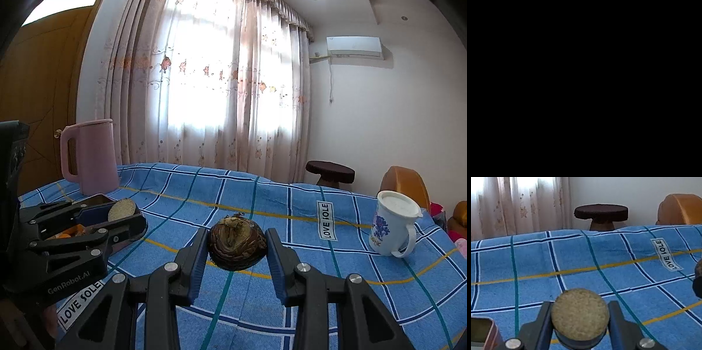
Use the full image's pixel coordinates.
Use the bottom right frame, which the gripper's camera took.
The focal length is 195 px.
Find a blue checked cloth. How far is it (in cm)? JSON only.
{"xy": [554, 263], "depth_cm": 36.6}
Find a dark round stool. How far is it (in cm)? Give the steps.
Location: (601, 213)
Edges: (575, 217), (628, 217)
Size in pixels = 628 − 575 = 53 px
Actual size ≈ 57.6 cm
Depth = focal length × actual size ÷ size in pixels = 195 × 57.6 ÷ 53 = 211.9 cm
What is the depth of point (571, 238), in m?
0.394
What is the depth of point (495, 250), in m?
0.367
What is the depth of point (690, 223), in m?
1.141
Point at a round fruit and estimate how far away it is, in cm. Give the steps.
Location: (580, 315)
Edges: (553, 326), (609, 311)
Size in pixels = √((609 − 553)² + (326 − 311)²) = 58 px
Actual size ≈ 3.2 cm
Depth = focal length × actual size ÷ size in pixels = 195 × 3.2 ÷ 58 = 10.8 cm
